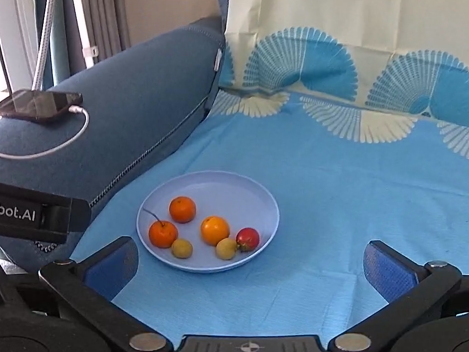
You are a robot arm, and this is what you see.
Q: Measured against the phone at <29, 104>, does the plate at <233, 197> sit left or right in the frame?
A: right
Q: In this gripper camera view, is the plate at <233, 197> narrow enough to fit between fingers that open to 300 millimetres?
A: yes
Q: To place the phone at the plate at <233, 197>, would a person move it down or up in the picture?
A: down
